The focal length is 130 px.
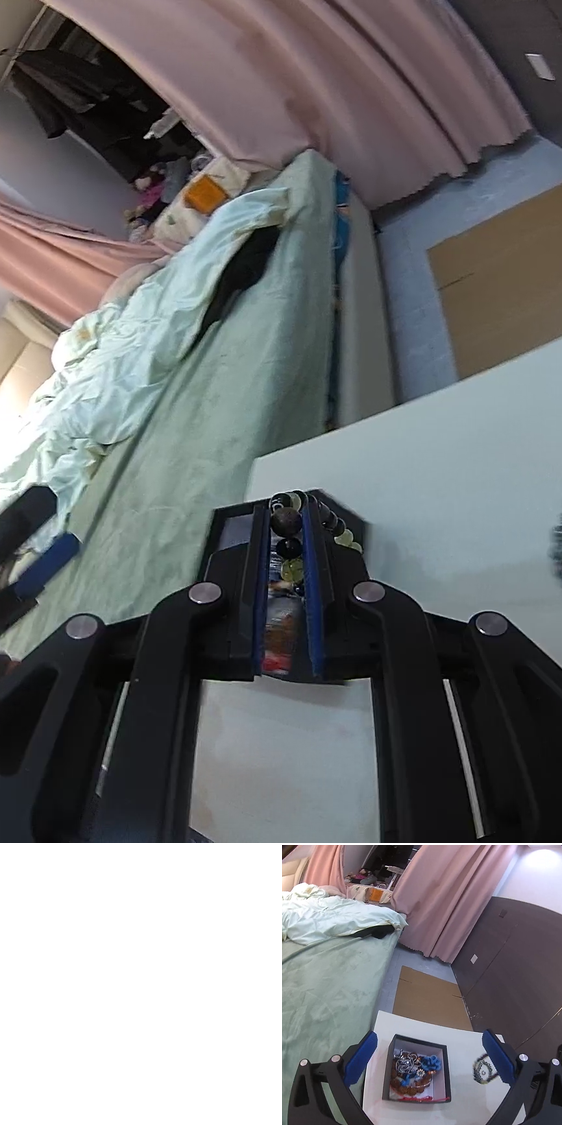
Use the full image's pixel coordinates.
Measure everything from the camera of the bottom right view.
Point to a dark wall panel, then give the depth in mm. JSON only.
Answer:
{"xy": [527, 966], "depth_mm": 703}

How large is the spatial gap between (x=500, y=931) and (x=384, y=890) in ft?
4.549

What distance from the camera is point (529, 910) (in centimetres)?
70.4

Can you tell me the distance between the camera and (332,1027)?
22.5cm

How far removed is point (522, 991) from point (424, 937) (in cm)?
126.9

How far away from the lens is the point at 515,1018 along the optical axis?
2.269 ft

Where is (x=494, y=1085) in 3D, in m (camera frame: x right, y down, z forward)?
(0.198, 0.277, 0.244)

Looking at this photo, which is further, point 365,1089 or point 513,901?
point 513,901

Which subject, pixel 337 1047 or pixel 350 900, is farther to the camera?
pixel 350 900

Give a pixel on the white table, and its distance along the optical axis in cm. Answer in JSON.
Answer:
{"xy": [464, 1099], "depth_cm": 20.1}

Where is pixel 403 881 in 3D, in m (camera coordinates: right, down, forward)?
(-0.202, -1.052, 1.025)

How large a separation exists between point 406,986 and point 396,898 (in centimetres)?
91.6

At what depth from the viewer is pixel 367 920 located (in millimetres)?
582

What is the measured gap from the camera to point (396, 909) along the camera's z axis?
48.56 inches

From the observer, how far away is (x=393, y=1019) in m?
0.312

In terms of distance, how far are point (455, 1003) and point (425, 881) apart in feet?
4.451

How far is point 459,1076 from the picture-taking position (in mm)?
251

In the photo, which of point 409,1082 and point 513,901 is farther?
point 513,901

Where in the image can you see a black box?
[386, 1071]

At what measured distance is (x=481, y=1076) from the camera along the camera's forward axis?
0.264 metres

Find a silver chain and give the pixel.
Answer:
(406, 1064)

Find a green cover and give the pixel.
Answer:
(311, 1000)
